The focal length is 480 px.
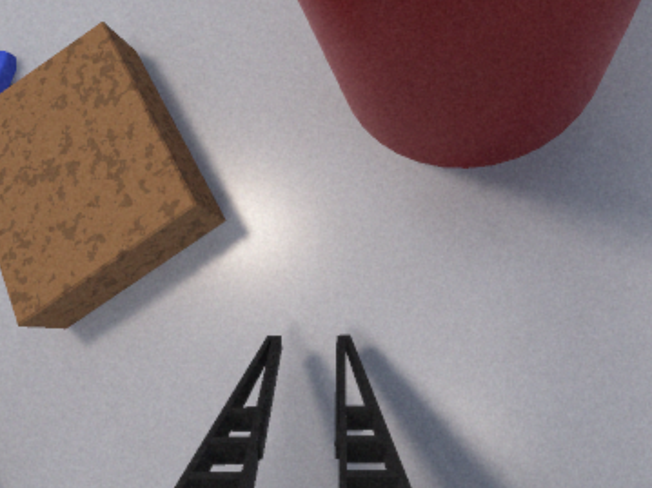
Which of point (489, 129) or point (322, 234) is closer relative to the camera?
point (489, 129)

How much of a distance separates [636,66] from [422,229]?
86 mm

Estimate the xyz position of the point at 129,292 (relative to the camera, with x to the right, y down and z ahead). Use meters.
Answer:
(-0.070, 0.017, 0.179)

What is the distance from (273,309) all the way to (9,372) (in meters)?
0.10

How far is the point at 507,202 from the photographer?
0.486ft

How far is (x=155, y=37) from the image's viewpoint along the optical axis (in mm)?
202

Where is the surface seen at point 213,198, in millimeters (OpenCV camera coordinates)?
(-40, -17, 175)

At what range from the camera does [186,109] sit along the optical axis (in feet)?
0.62

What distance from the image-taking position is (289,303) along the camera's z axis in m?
0.16

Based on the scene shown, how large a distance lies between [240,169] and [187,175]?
20 millimetres

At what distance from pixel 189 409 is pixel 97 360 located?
0.04 m

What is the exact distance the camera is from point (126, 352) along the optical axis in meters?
0.17

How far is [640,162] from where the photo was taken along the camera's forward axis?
5.49 inches

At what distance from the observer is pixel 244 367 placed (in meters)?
0.16

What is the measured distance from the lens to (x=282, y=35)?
185mm
